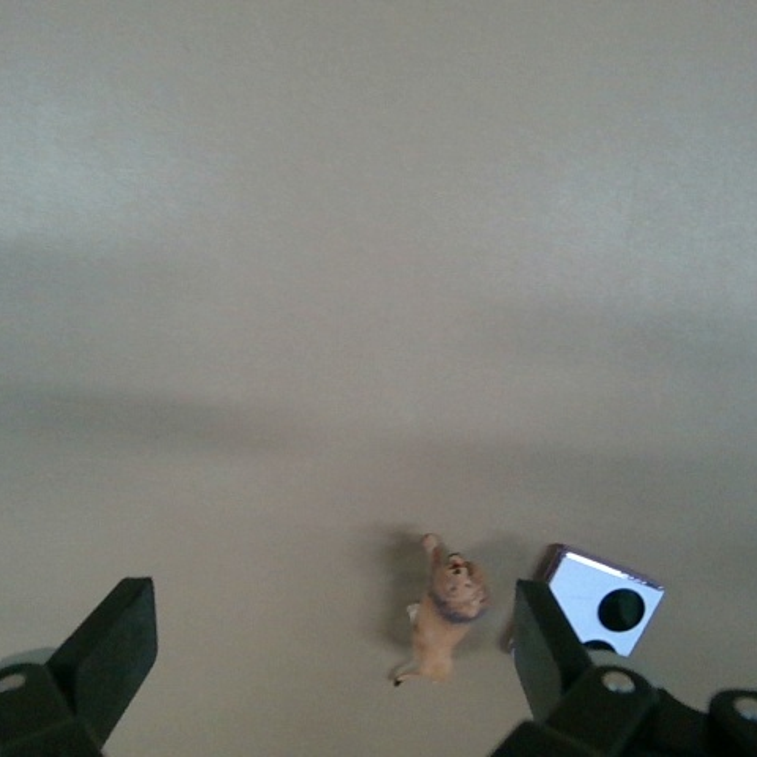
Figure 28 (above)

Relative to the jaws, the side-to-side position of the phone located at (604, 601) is 15.9cm to the right.
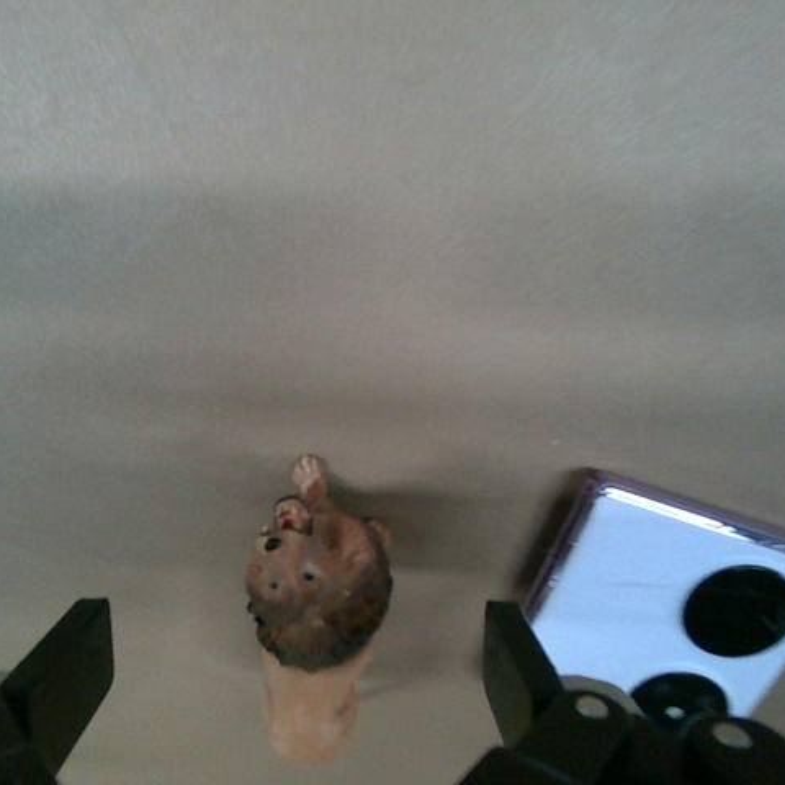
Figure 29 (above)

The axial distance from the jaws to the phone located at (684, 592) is 1.7cm.
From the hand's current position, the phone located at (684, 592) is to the right.
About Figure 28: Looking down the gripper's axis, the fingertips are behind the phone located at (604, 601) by 22.1cm.
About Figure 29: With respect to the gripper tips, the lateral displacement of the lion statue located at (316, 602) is 0.6cm to the right.
